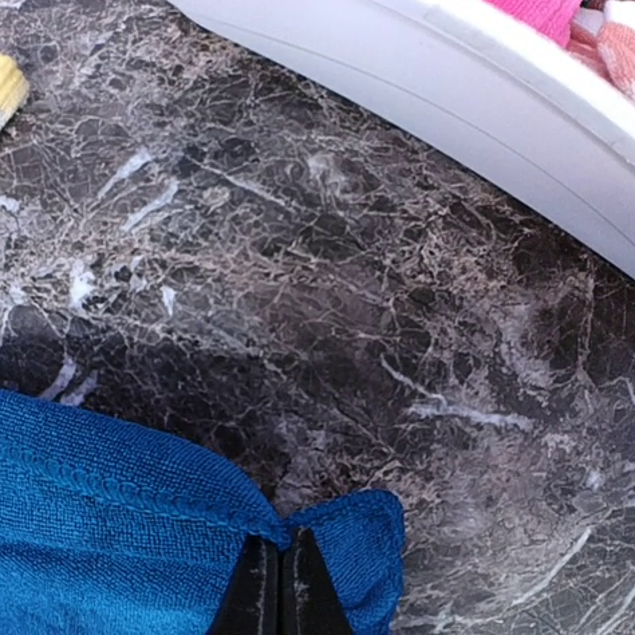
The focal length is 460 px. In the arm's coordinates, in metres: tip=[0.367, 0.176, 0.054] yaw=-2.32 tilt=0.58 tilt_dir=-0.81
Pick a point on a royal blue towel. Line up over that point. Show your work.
Royal blue towel: at (19, 515)
Going straight down, the gripper lands at: (274, 498)
Gap right in the picture ≈ -0.081 m
Gap up in the picture ≈ -0.007 m
Picture right, in the arm's axes = (cos(yaw), sin(yaw)) = (cos(-2.32), sin(-2.32)) = (-0.681, -0.732)
Picture up, in the arm's axes = (-sin(yaw), cos(yaw)) = (0.732, -0.681)
Move = gap right × picture right + gap up × picture up = -0.081 × (-0.681, -0.732) + (-0.007) × (0.732, -0.681) = (0.050, 0.064) m
Goal = tip + move = (0.367, 0.176) + (0.050, 0.064) = (0.417, 0.240) m
Distance to move = √(0.050² + 0.064²) = 0.081 m
Lined up already (within 0.02 m)? 0.081 ≥ 0.02, so no
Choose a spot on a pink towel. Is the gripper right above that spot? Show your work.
Pink towel: at (547, 11)
Going straight down, the gripper lands at: (274, 498)
Gap right in the picture ≈ 0.074 m
Gap up in the picture ≈ 0.136 m
Picture right, in the arm's axes = (cos(yaw), sin(yaw)) = (cos(-2.32), sin(-2.32)) = (-0.681, -0.732)
Picture up, in the arm's axes = (-sin(yaw), cos(yaw)) = (0.732, -0.681)
Move = gap right × picture right + gap up × picture up = 0.074 × (-0.681, -0.732) + 0.136 × (0.732, -0.681) = (0.049, -0.147) m
Goal = tip + move = (0.367, 0.176) + (0.049, -0.147) = (0.416, 0.029) m
Distance to move = √(0.049² + (-0.147)²) = 0.155 m
Lined up (within 0.02 m)? 0.155 ≥ 0.02, so no
